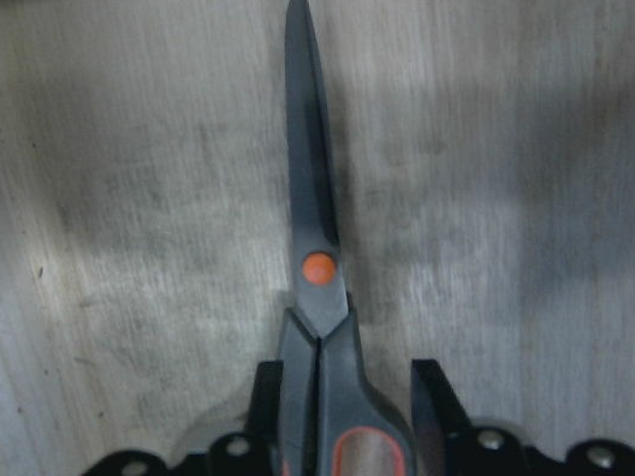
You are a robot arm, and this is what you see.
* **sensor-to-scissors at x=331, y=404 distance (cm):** 17
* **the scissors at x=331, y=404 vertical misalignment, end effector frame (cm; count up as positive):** -1
